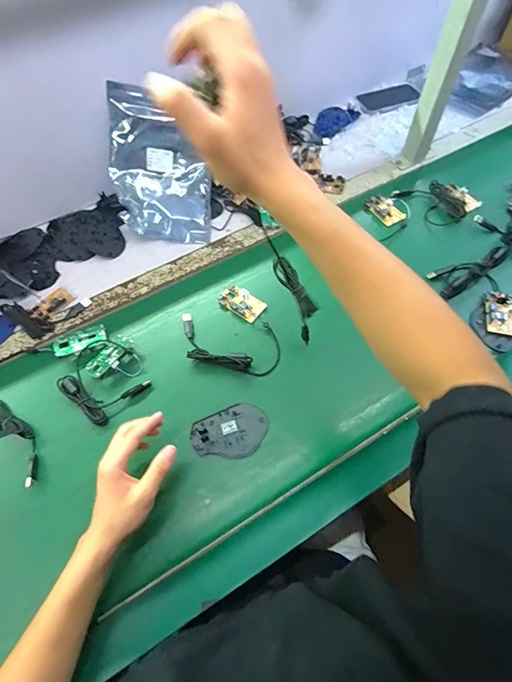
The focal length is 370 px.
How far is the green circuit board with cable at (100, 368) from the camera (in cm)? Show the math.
Edges: (70, 342), (121, 401)
Physical size ~ 12.0 cm
Size in pixels = sqrt((121 - 70)**2 + (401 - 342)**2) = 78 px
Depth = focal length * physical size / size in pixels = 370 * 12.0 / 78 = 56.9 cm
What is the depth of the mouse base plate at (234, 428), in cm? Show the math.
Edges: (193, 449), (267, 418)
Physical size ~ 11.3 cm
Size in pixels = sqrt((267 - 193)**2 + (449 - 418)**2) = 80 px
Depth = focal length * physical size / size in pixels = 370 * 11.3 / 80 = 52.3 cm
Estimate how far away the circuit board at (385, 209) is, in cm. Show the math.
Edges: (372, 196), (399, 223)
Physical size ~ 7.6 cm
Size in pixels = sqrt((399 - 372)**2 + (223 - 196)**2) = 38 px
Depth = focal length * physical size / size in pixels = 370 * 7.6 / 38 = 74.0 cm
